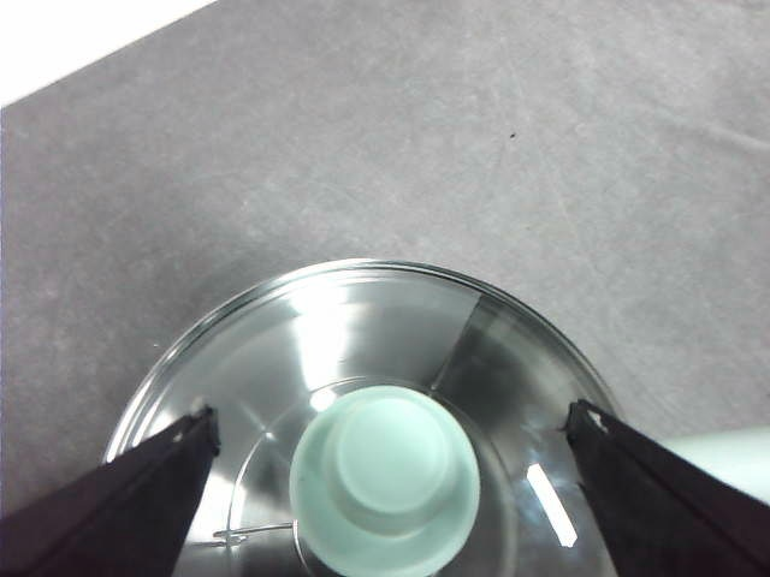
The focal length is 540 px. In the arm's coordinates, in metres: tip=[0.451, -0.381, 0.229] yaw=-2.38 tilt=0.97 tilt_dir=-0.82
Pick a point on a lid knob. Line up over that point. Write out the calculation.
Lid knob: pixel (385, 482)
Spot straight below the gripper: (398, 429)
Error right in the picture ≈ -0.003 m
Error up in the picture ≈ -0.011 m
Picture right, in the arm's axes = (cos(yaw), sin(yaw)) = (cos(-2.38), sin(-2.38)) = (-0.724, -0.690)
Picture up, in the arm's axes = (-sin(yaw), cos(yaw)) = (0.690, -0.724)
Move = error right · picture right + error up · picture up = -0.003 · (-0.724, -0.690) + (-0.011) · (0.690, -0.724) = (-0.005, 0.010) m
New position = tip + move = (0.451, -0.381) + (-0.005, 0.010) = (0.446, -0.371) m
Distance to move = √((-0.005)² + 0.010²) = 0.011 m
Lined up before moving (within 0.02 m)? 0.011 < 0.02, so yes
